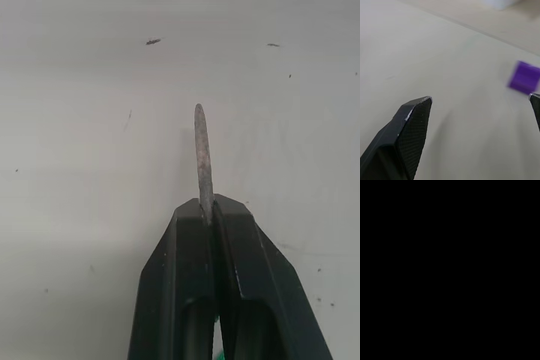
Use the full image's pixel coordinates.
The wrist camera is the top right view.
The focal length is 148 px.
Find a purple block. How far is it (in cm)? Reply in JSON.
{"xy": [526, 76], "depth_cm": 16.2}
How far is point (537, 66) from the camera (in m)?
0.19
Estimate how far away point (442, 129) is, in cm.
13.2
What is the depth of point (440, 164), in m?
0.11
